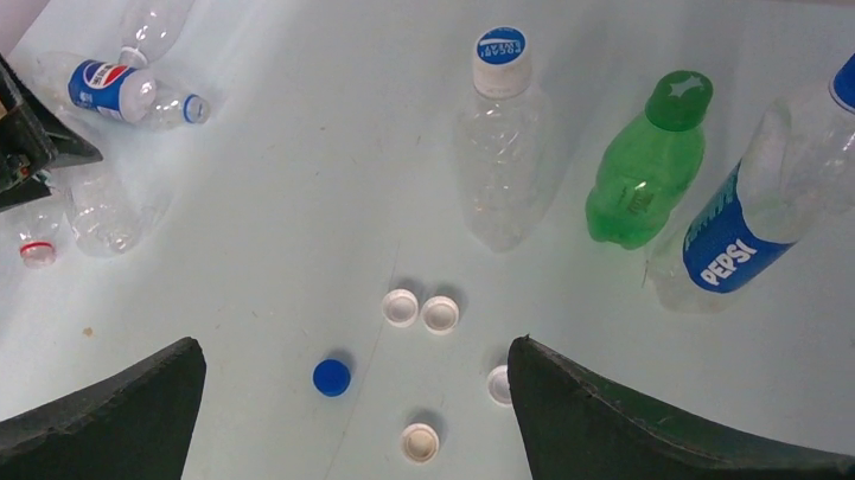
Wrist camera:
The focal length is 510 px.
Question: In pixel coordinates with the origin at the top-left and y increasing downward, which has the smaller y value: the blue cap at (x=332, y=376) or the white cap at (x=501, y=62)?
a) the white cap
b) the blue cap
Answer: a

Question: If your gaze crosses the photo side to side and lands on the bottle at (x=653, y=154) later than the white cap at (x=501, y=62), which edge is it heading toward, right or left?
a) right
b) left
Answer: a

Question: Which way would a fan aimed from the white cap at (x=501, y=62) at the bottle at (x=653, y=154) push the air, left or right as seen by the camera?
a) left
b) right
Answer: b

Question: If objects in the photo were listed from top to bottom, which of the white cap at (x=501, y=62) or the bottle at (x=653, y=154) would come earlier?
a) the white cap
b) the bottle
Answer: a

Question: If you moved straight from the lens to each object at the same pace, which trip, to the blue cap at (x=332, y=376) or the white cap at (x=501, y=62), would be quicker?
a) the blue cap
b) the white cap
Answer: b

Question: If a sonar at the camera pinged, whose echo would come back first, the white cap at (x=501, y=62) or the blue cap at (x=332, y=376)?
a) the blue cap
b) the white cap
Answer: b

